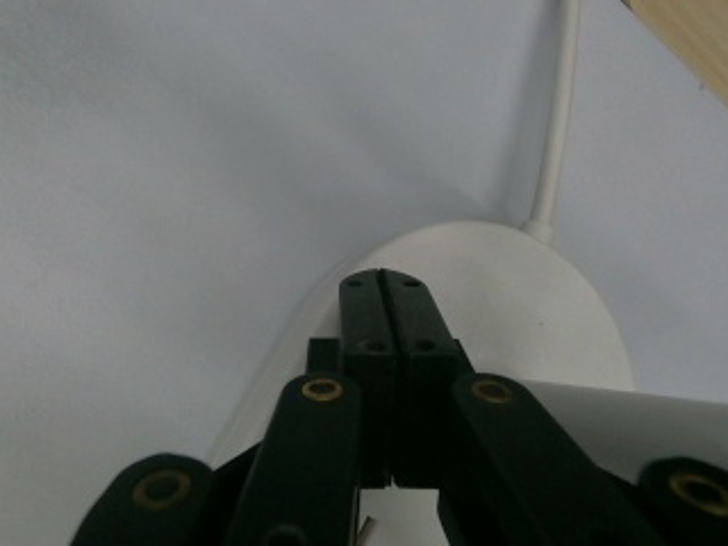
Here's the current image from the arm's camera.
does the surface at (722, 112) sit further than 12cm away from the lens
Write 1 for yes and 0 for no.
1
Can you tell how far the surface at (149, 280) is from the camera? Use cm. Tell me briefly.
Maybe 13.0cm.
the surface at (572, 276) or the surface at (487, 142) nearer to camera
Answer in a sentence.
The surface at (572, 276) is in front.
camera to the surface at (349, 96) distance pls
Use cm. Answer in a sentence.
The surface at (349, 96) sits about 15.8cm away.
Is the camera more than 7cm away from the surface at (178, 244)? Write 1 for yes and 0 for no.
1
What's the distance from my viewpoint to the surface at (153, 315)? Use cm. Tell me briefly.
12.9cm.
